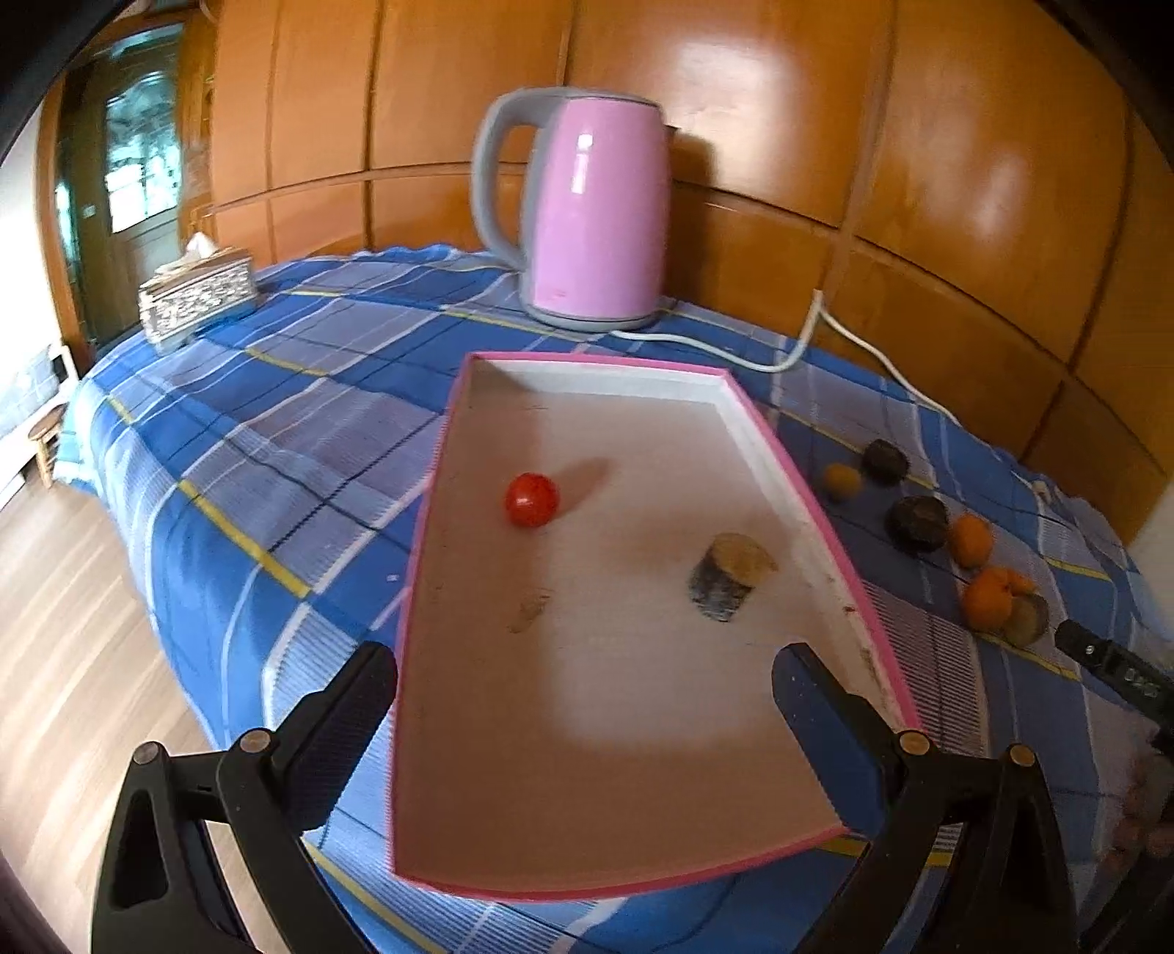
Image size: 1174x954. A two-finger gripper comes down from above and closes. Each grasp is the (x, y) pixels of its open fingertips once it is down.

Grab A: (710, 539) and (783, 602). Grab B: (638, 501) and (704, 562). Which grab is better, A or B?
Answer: A

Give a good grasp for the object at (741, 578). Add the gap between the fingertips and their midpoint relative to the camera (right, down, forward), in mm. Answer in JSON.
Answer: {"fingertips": [[676, 558], [775, 611]], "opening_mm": 53, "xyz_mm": [65, 34, 198]}

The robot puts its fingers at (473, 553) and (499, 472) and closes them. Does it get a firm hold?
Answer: No

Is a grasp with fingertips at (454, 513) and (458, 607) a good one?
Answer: No

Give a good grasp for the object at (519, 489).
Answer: [[470, 503], [596, 524]]

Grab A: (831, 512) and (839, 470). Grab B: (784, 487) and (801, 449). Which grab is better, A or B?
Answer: A

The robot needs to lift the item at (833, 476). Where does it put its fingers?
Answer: [[820, 469], [854, 510]]

